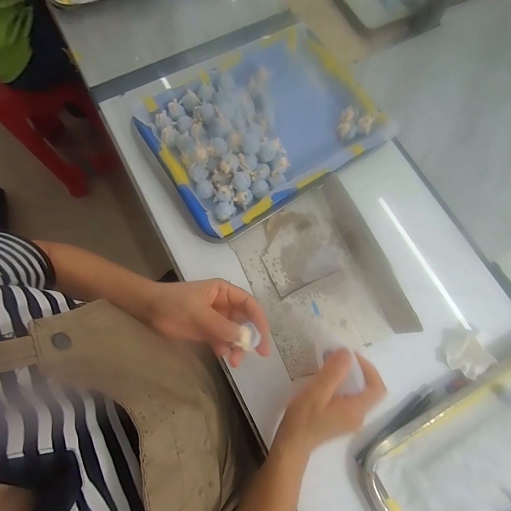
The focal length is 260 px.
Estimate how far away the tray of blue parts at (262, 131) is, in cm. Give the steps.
Opposite edges: (171, 182), (348, 71)
Physical size ≈ 32.3 cm
Size in pixels = √((348 - 171)² + (182 - 71)²) = 209 px
Depth = focal length · physical size / size in pixels = 260 · 32.3 / 209 = 40.2 cm
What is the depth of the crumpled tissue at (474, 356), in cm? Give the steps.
Opposite edges: (452, 340), (480, 375)
Physical size ≈ 6.0 cm
Size in pixels = √((480 - 452)² + (375 - 340)²) = 45 px
Depth = focal length · physical size / size in pixels = 260 · 6.0 / 45 = 34.7 cm
